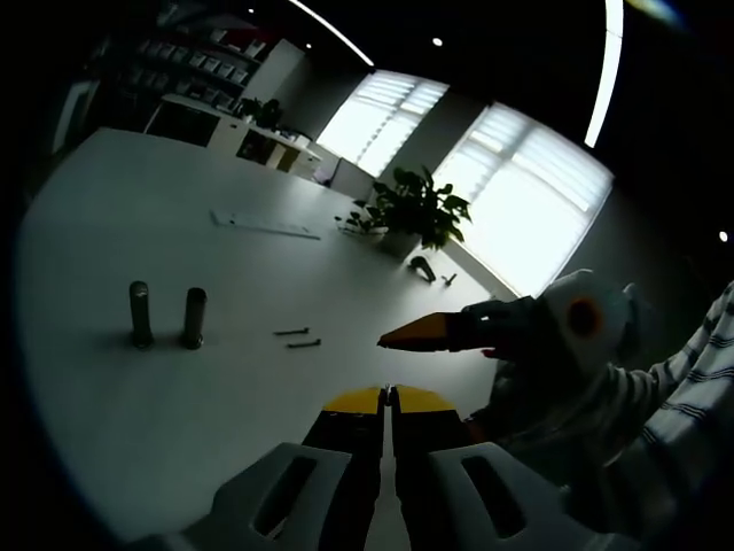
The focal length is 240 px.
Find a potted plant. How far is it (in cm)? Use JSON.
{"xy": [416, 212], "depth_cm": 87.8}
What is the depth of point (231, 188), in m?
0.520
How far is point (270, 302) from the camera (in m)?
0.320
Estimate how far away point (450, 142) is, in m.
2.485
